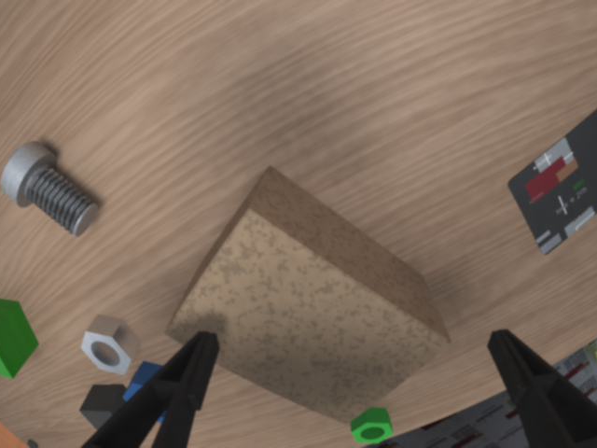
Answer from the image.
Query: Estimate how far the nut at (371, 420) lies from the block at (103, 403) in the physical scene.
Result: About 18.3 cm apart.
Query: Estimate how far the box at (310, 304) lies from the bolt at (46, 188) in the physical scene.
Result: About 13.0 cm apart.
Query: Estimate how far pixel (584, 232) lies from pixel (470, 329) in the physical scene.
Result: About 8.8 cm apart.
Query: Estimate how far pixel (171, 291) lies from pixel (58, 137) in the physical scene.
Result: About 10.1 cm apart.
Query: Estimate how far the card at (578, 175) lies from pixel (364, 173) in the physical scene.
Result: About 11.5 cm apart.
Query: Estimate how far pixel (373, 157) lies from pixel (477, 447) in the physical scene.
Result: About 218.5 cm apart.
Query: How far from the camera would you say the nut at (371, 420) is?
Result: Estimated at 20.8 cm.
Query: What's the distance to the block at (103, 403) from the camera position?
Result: 20.8 cm or so.
